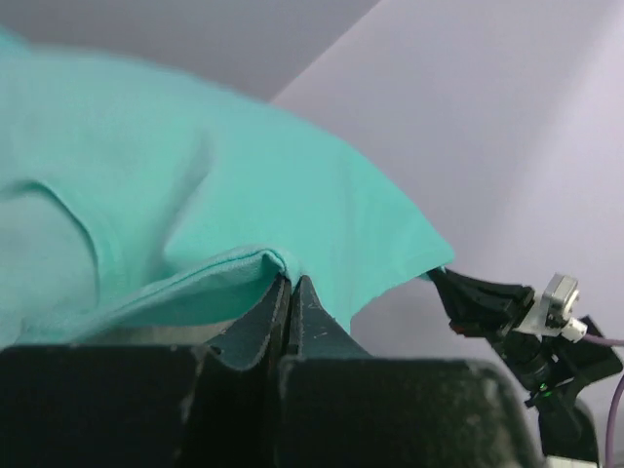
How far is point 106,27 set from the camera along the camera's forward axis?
1.731 feet

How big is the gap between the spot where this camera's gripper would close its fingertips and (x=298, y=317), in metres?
0.05

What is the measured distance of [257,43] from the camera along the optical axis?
721mm

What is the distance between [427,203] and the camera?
0.80 metres

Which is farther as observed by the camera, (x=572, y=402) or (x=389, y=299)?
(x=389, y=299)

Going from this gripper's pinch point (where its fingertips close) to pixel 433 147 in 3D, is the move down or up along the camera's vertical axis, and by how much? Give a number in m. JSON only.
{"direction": "up", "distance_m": 0.199}

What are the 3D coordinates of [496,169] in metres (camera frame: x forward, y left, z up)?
(0.729, -0.358, 0.130)

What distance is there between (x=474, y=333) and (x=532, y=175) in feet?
1.23

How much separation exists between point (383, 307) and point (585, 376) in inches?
17.75

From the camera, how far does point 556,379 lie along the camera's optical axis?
0.47 m

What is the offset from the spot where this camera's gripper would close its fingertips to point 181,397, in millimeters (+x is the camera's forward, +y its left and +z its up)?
(-116, 6, 3)

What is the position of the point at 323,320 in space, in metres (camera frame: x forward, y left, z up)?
(0.097, -0.003, -0.021)

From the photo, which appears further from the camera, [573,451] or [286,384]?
[573,451]

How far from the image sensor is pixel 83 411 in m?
0.03

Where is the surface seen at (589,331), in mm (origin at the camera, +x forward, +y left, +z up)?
(460, -340, -117)

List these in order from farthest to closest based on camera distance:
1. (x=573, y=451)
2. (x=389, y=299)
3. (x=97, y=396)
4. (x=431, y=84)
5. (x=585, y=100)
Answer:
(x=389, y=299), (x=431, y=84), (x=585, y=100), (x=573, y=451), (x=97, y=396)

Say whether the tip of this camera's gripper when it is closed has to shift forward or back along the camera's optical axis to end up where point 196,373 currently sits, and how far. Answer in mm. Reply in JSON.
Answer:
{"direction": "back", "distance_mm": 112}

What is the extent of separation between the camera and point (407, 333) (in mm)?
858

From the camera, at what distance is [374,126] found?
32.46 inches

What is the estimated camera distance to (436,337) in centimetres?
82.8

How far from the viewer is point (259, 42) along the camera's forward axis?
0.72m

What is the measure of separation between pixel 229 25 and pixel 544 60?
0.56m

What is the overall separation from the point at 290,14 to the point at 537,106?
48.1 centimetres

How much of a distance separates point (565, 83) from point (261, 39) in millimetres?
552

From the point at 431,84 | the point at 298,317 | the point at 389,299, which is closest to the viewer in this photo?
the point at 298,317

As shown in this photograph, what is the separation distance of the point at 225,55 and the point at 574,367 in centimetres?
73.3
